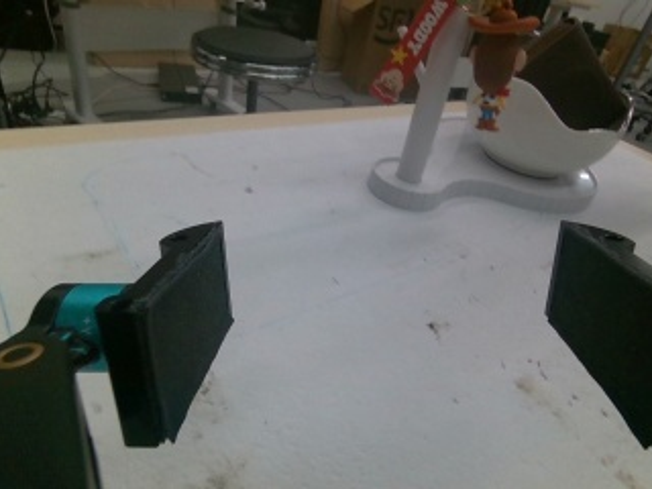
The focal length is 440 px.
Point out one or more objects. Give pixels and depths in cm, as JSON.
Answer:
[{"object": "red tag", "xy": [412, 47], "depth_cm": 26.7}]

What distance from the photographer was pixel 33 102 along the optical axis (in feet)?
5.468

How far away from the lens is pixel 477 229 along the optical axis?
0.317 meters

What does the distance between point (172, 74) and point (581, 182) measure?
216.8cm

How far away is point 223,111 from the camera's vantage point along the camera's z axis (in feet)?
6.497

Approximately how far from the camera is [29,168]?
0.285 m

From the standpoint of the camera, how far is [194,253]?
8.6cm

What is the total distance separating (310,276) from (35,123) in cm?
175.1

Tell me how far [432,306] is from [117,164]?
229 millimetres

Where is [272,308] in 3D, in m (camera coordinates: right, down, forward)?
(-0.026, 0.032, 0.221)

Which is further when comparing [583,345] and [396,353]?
[396,353]

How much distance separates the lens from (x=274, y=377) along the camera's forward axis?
0.188 metres

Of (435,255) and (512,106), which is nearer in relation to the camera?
(435,255)

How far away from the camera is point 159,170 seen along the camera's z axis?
1.019 ft

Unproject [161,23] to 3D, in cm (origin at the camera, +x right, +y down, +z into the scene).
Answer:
(-64.9, -87.9, 178.6)

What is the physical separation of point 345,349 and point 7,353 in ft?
0.515

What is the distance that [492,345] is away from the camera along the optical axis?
8.83 inches

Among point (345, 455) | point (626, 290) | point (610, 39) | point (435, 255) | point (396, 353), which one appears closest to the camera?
point (626, 290)
